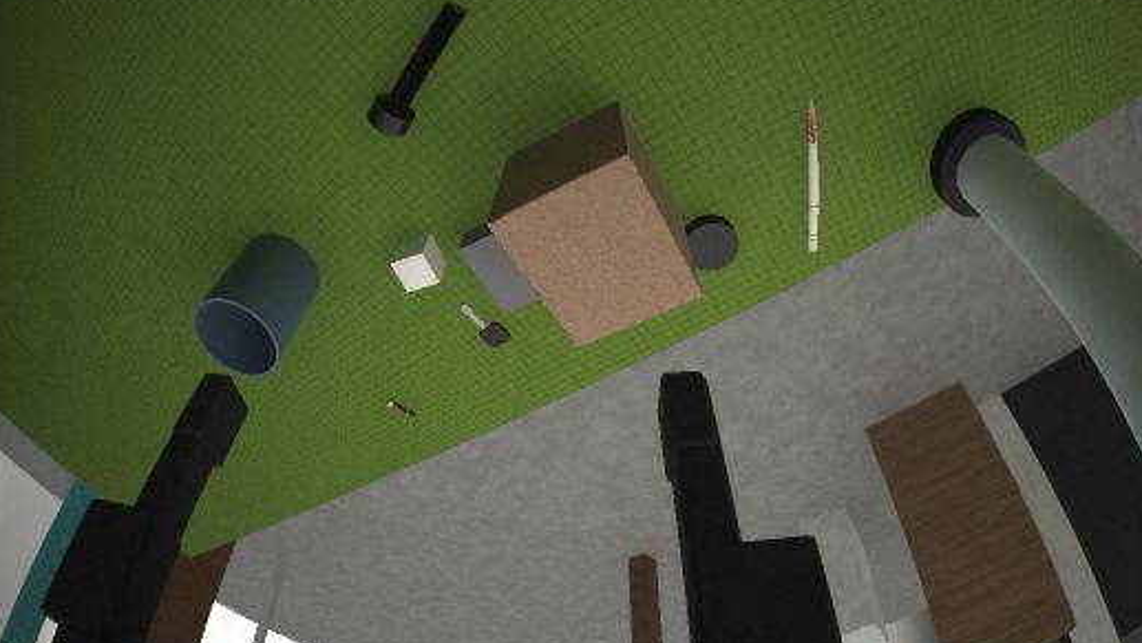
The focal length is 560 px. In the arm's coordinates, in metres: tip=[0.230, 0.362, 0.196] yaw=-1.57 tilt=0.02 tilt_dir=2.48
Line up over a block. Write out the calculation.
Block: pixel (495, 268)
Going straight down, the gripper lands at: (537, 61)
Error right in the picture ≈ -0.038 m
Error up in the picture ≈ -0.144 m
Picture right, in the arm's axes = (cos(yaw), sin(yaw)) = (cos(-1.57), sin(-1.57)) = (0.001, -1.000)
Picture up, in the arm's axes = (-sin(yaw), cos(yaw)) = (1.000, 0.001)
Move = error right × picture right + error up × picture up = -0.038 × (0.001, -1.000) + (-0.144) × (1.000, 0.001) = (-0.144, 0.038) m
Target = tip + move = (0.230, 0.362) + (-0.144, 0.038) = (0.086, 0.400) m
Length of the move = √((-0.144)² + 0.038²) = 0.149 m
Lined up already (within 0.02 m)? 0.149 ≥ 0.02, so no
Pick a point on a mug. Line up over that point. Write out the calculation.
Mug: pixel (266, 290)
Going straight down, the gripper lands at: (537, 61)
Error right in the picture ≈ -0.209 m
Error up in the picture ≈ -0.129 m
Picture right, in the arm's axes = (cos(yaw), sin(yaw)) = (cos(-1.57), sin(-1.57)) = (0.001, -1.000)
Picture up, in the arm's axes = (-sin(yaw), cos(yaw)) = (1.000, 0.001)
Move = error right × picture right + error up × picture up = -0.209 × (0.001, -1.000) + (-0.129) × (1.000, 0.001) = (-0.129, 0.209) m
Target = tip + move = (0.230, 0.362) + (-0.129, 0.209) = (0.101, 0.571) m
Length of the move = √((-0.129)² + 0.209²) = 0.246 m
Lined up already (within 0.02 m)? 0.246 ≥ 0.02, so no
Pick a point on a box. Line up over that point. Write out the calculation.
Box: pixel (595, 226)
Going straight down, the gripper lands at: (537, 61)
Error right in the picture ≈ 0.035 m
Error up in the picture ≈ -0.071 m
Picture right, in the arm's axes = (cos(yaw), sin(yaw)) = (cos(-1.57), sin(-1.57)) = (0.001, -1.000)
Picture up, in the arm's axes = (-sin(yaw), cos(yaw)) = (1.000, 0.001)
Move = error right × picture right + error up × picture up = 0.035 × (0.001, -1.000) + (-0.071) × (1.000, 0.001) = (-0.071, -0.035) m
Target = tip + move = (0.230, 0.362) + (-0.071, -0.035) = (0.159, 0.327) m
Length of the move = √((-0.071)² + (-0.035)²) = 0.079 m
Lined up already (within 0.02 m)? 0.079 ≥ 0.02, so no
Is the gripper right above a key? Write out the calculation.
Key: pixel (489, 332)
Going straight down, the gripper lands at: (537, 61)
Error right in the picture ≈ -0.057 m
Error up in the picture ≈ -0.224 m
Picture right, in the arm's axes = (cos(yaw), sin(yaw)) = (cos(-1.57), sin(-1.57)) = (0.001, -1.000)
Picture up, in the arm's axes = (-sin(yaw), cos(yaw)) = (1.000, 0.001)
Move = error right × picture right + error up × picture up = -0.057 × (0.001, -1.000) + (-0.224) × (1.000, 0.001) = (-0.224, 0.057) m
Target = tip + move = (0.230, 0.362) + (-0.224, 0.057) = (0.006, 0.419) m
Length of the move = √((-0.224)² + 0.057²) = 0.231 m
Lined up (within 0.02 m)? 0.231 ≥ 0.02, so no
